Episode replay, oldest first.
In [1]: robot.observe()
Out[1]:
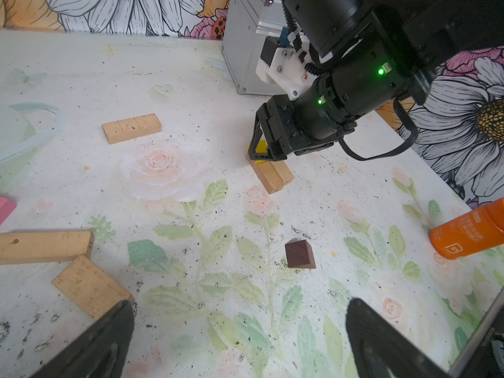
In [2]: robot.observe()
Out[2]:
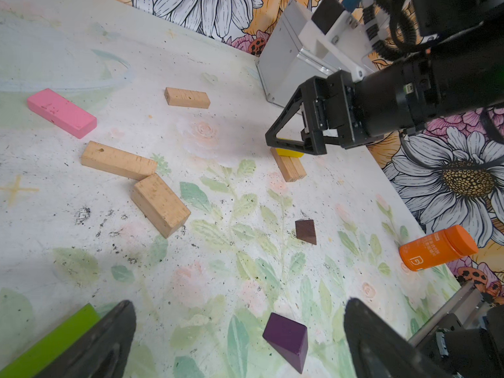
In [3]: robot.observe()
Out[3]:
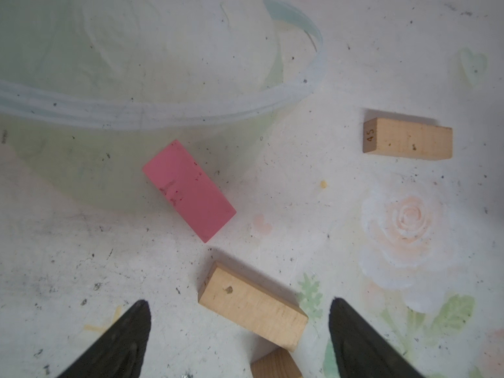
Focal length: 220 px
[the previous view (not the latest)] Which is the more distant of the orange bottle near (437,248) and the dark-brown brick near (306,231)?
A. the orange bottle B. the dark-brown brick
A.
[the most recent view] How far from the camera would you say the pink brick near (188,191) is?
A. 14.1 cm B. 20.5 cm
A.
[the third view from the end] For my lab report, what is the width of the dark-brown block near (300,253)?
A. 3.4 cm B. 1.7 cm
A.
